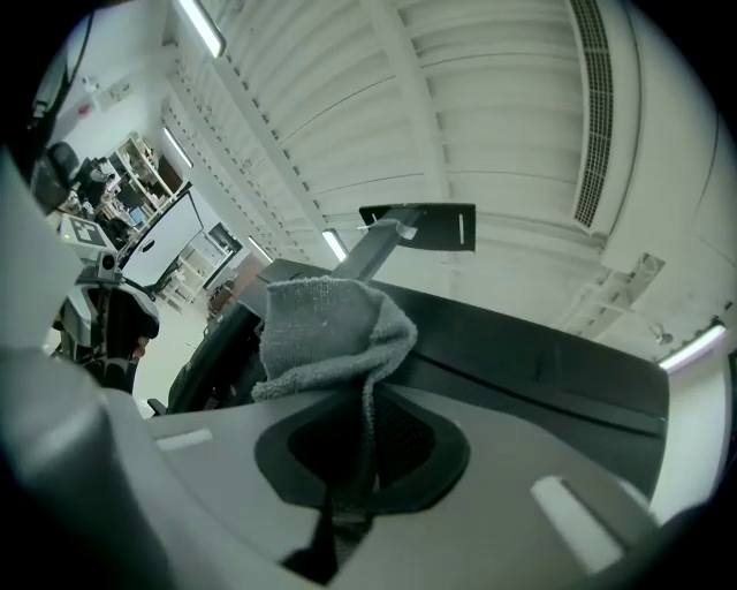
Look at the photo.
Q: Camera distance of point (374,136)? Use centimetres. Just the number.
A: 108.6
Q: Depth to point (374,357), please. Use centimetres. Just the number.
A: 10.2
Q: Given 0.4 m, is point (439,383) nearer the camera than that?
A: yes
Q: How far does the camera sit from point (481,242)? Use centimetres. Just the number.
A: 136.8
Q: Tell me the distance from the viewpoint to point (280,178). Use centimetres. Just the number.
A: 173.7
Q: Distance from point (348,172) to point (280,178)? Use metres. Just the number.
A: 0.927
